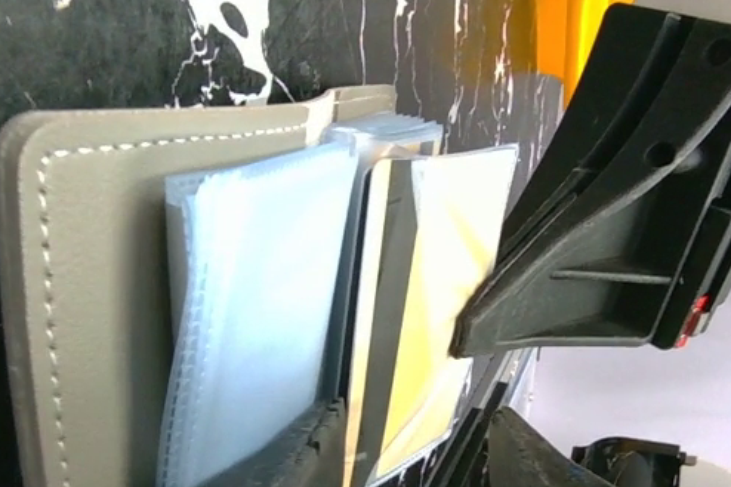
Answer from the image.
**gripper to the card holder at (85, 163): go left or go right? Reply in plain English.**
Left!

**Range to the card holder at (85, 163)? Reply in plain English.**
The depth is 0.071 meters.

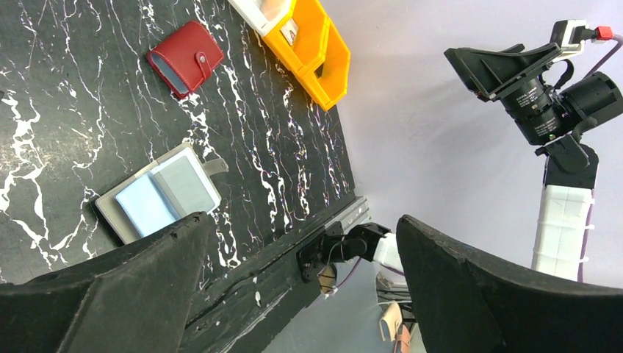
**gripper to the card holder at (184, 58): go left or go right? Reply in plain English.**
Left!

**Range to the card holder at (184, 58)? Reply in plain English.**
The depth is 0.444 meters.

